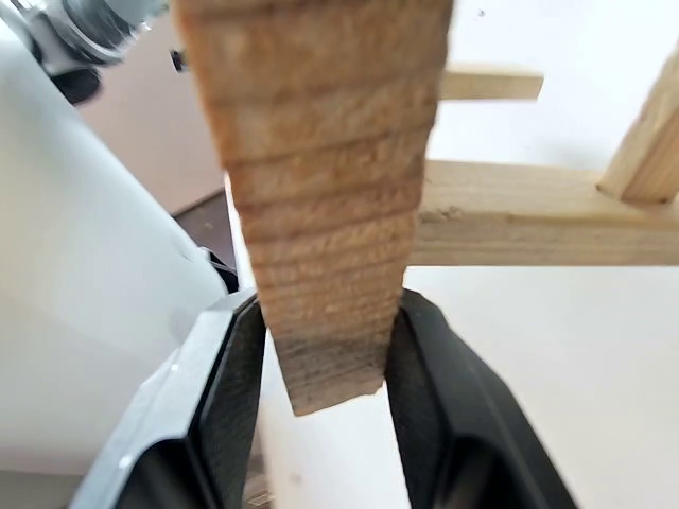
camera depth of the spot at (430, 347) - 66 millimetres
sensor-to-spot at (393, 365) distance - 81 millimetres
distance from camera to the spot at (215, 315) - 77 millimetres
